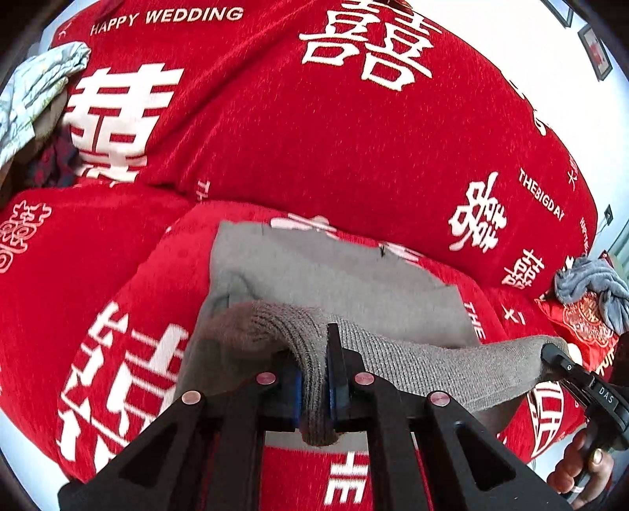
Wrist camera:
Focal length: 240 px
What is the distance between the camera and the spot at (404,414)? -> The spot at (404,414) has a depth from the camera of 0.062 m.
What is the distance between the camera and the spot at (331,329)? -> The spot at (331,329) has a depth from the camera of 0.114 m.
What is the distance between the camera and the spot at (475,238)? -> The spot at (475,238) has a depth from the camera of 0.477 m.
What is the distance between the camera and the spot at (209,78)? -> The spot at (209,78) has a depth from the camera of 0.303 m.
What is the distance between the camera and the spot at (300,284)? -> The spot at (300,284) has a depth from the camera of 0.320 m.
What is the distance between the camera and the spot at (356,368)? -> The spot at (356,368) has a depth from the camera of 0.090 m.
